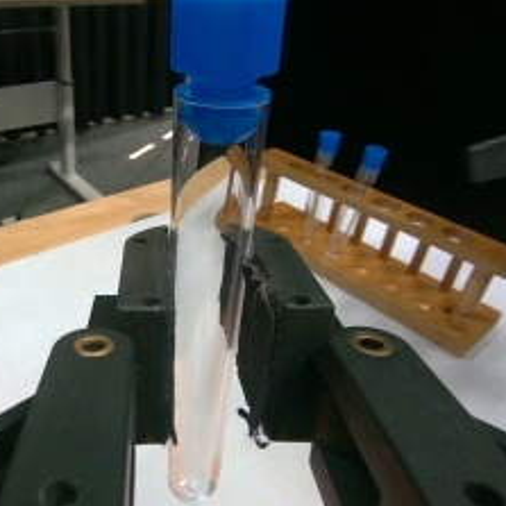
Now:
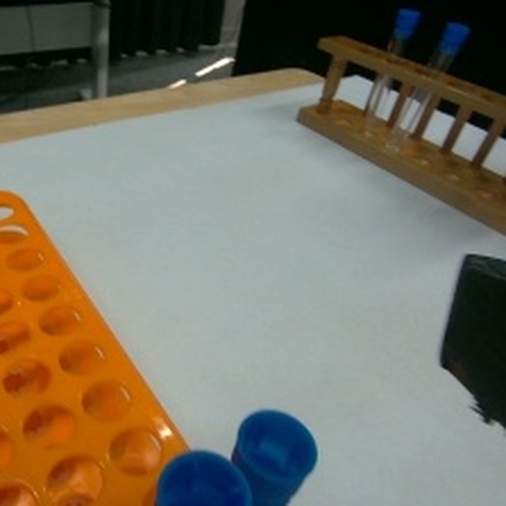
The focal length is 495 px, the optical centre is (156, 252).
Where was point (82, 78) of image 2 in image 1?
[52, 149]
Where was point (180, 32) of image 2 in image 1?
[145, 99]
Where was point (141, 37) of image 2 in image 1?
[108, 106]
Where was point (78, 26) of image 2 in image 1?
[41, 104]
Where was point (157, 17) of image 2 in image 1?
[122, 86]
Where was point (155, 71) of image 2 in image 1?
[123, 136]
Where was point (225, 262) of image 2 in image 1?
hidden
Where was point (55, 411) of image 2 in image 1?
out of view
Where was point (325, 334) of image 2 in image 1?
[260, 501]
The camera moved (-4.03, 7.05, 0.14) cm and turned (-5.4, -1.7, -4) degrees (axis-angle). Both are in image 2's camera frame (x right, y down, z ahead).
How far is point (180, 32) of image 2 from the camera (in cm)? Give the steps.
In image 1: (145, 99)
Lens distortion: small
With the camera's turn undone = (145, 99) rotated by (5.4, 1.7, 4) degrees = (172, 46)
Parallax in y = 46 - 32 = 14 px
Pixels from centre = 46 - 252 = -206 px
Depth = (focal length · move down - pixels from centre · move ahead) / parallax = (495 · 7.05 - (-206) · 0.14) / 14 = (3489.75 - (-28.84)) / 14 = 3518.59 / 14 = 251.3 cm
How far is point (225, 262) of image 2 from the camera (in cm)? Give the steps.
In image 1: hidden, so can't triangulate
Estimated depth ≈ 33.0 cm
